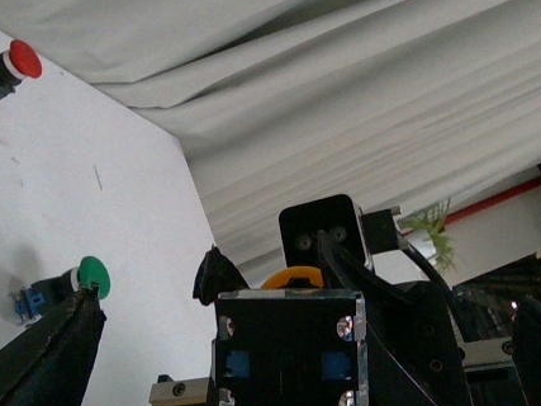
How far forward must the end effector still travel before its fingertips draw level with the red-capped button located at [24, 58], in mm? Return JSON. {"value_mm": 378}
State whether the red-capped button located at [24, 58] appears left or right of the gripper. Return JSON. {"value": "left"}
